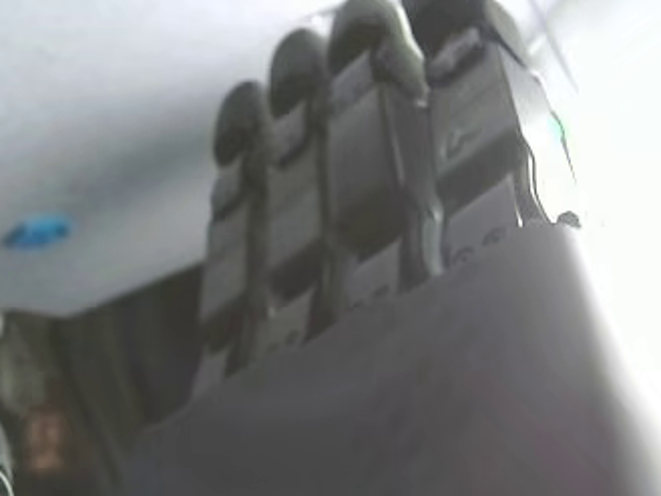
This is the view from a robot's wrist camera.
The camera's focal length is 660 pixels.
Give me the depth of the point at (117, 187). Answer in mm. 540
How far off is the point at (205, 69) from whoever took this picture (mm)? 398
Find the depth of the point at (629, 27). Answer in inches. 19.8
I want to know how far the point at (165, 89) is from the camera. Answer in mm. 401
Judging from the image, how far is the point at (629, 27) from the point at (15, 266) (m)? 0.567
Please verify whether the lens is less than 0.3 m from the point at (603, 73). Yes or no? No.
